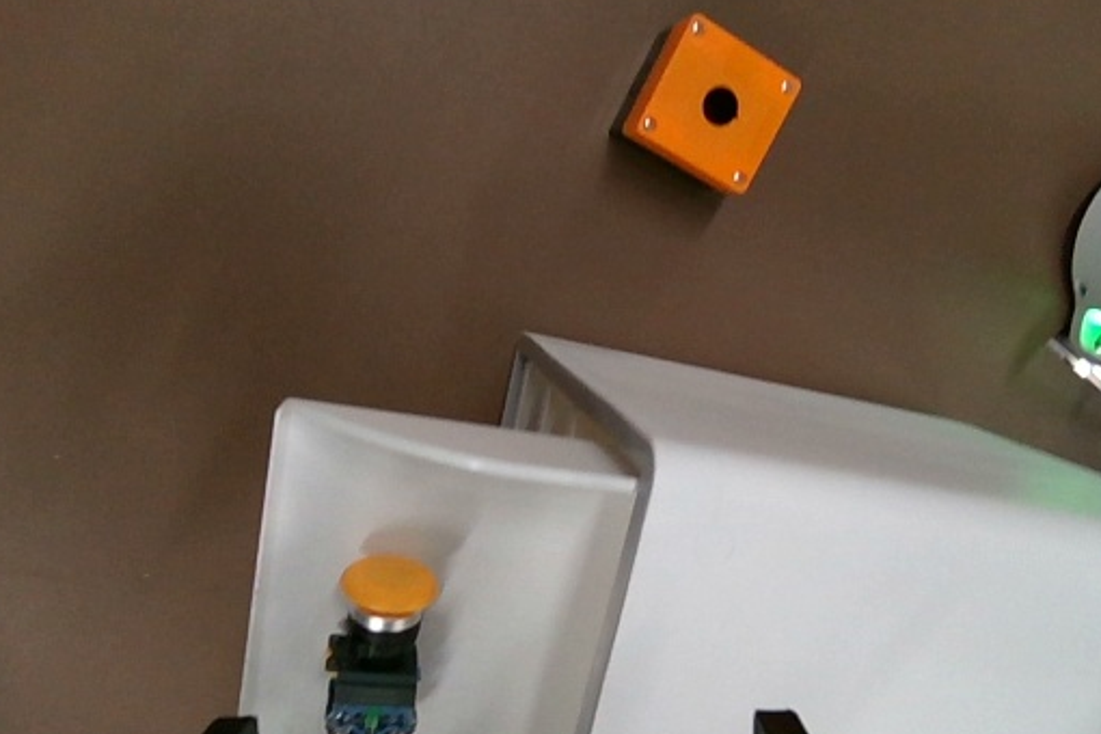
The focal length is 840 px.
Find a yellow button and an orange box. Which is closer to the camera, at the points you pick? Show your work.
Yellow button: pixel (389, 583), depth ≈ 32.8 cm
Orange box: pixel (711, 109), depth ≈ 48.9 cm
Comparison: 32.8 < 48.9
Closer to the camera: yellow button
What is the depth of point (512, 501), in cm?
33.9
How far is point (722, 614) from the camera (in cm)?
30.9
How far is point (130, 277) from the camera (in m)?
0.499
